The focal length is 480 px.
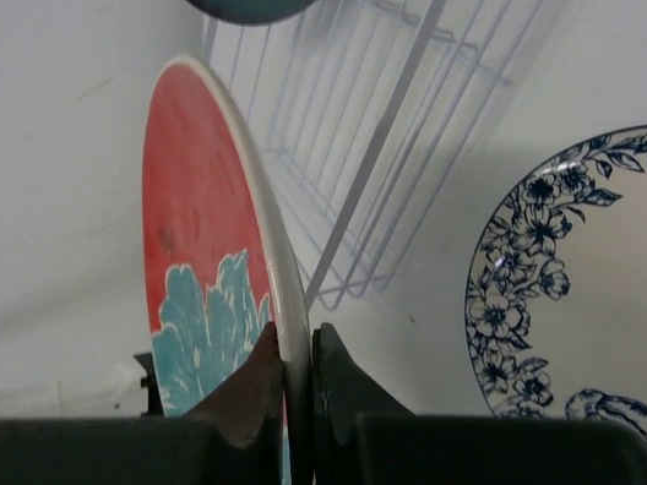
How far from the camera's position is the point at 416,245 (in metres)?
0.411

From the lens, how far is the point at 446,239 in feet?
1.257

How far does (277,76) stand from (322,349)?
0.546 m

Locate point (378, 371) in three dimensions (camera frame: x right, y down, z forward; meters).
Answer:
(0.051, 0.123, 0.456)

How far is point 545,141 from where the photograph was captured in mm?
314

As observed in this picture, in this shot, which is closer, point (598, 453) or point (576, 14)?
point (598, 453)

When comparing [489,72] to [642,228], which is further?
[489,72]

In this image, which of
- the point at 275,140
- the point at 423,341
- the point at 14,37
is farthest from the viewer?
the point at 14,37

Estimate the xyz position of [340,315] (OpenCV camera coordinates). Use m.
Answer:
(0.017, 0.077, 0.505)

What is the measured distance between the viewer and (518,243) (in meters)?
0.317

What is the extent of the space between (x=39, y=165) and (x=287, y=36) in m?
0.513

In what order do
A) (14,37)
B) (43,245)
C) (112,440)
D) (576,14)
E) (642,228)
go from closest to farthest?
(112,440), (642,228), (576,14), (14,37), (43,245)

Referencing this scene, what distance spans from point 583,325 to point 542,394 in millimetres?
54

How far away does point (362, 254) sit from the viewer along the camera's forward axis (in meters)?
0.467

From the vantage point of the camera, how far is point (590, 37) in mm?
290

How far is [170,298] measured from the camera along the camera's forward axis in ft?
0.911

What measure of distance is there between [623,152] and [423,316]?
7.76 inches

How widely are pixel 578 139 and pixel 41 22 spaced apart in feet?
2.702

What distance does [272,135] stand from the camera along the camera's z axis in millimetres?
619

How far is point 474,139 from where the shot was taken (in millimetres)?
359

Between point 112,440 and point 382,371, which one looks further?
point 382,371

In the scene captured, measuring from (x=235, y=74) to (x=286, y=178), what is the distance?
0.222 m

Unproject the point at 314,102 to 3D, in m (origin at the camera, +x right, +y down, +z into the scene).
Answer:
(-0.011, -0.155, 0.536)
